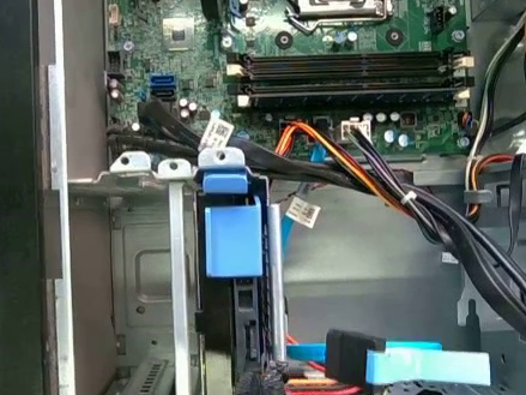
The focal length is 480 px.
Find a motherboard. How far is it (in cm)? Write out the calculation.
Pixel: (257, 21)
Opposite edges: (107, 35), (466, 35)
Size in the image = 466 - 107 = 359 px
Physical size ≈ 24.2 cm
Depth = focal length × physical size / size in the image = 480 × 24.2 / 359 = 32.4 cm
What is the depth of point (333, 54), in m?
0.317
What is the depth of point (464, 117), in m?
0.308
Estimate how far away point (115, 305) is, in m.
0.328
